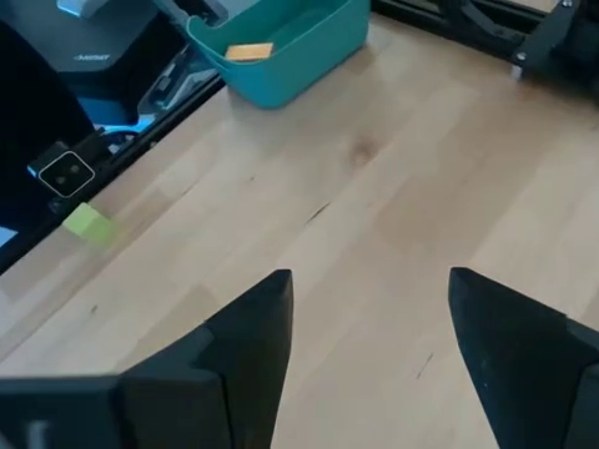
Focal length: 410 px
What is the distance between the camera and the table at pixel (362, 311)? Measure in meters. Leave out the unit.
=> 0.344
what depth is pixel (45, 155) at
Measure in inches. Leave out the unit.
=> 17.7
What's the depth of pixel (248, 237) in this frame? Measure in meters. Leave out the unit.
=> 0.407
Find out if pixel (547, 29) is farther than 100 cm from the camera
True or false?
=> False
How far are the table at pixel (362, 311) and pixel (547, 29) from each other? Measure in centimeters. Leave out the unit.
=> 37.2
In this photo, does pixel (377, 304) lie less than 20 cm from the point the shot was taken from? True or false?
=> False
